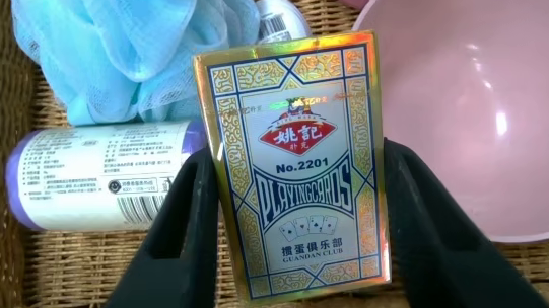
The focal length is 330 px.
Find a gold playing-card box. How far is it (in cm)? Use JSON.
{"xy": [298, 172], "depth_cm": 11.0}
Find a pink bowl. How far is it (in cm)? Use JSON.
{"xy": [501, 105], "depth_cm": 21.4}
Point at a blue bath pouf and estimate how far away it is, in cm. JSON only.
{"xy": [132, 46], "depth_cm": 15.1}
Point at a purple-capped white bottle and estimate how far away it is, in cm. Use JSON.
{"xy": [95, 177], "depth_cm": 17.9}
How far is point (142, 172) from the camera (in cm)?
17.5
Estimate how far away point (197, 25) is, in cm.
16.4
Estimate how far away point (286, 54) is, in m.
0.102
